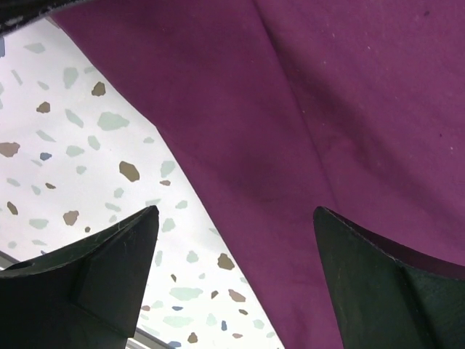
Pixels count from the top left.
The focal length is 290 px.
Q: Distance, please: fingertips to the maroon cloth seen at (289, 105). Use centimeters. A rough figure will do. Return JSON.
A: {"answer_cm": 9}
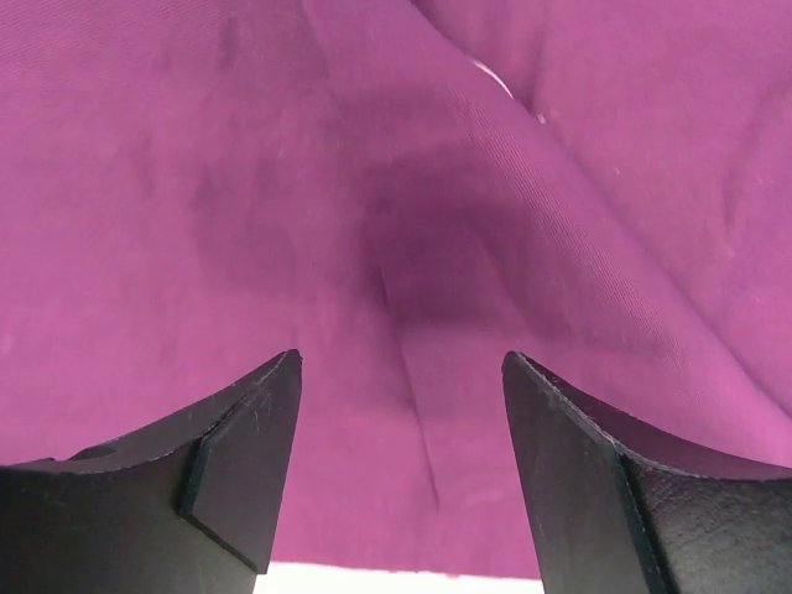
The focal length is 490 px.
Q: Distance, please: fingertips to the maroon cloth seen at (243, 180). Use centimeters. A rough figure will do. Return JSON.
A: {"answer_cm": 8}
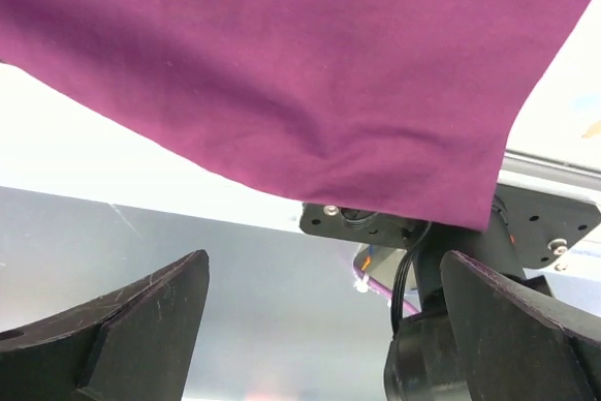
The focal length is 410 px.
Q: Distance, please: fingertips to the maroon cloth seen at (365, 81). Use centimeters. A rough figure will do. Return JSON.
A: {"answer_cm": 10}
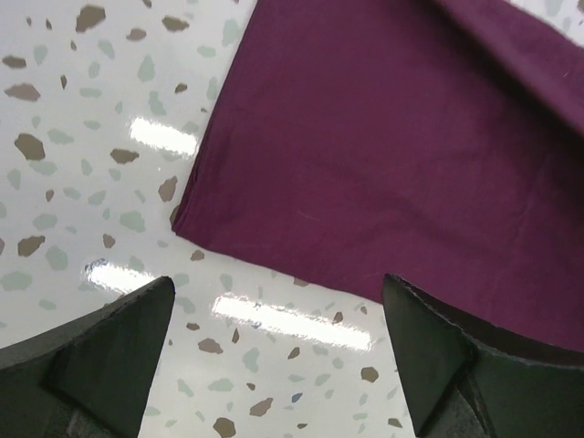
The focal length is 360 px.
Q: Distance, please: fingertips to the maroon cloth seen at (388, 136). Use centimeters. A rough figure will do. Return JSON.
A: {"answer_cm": 21}
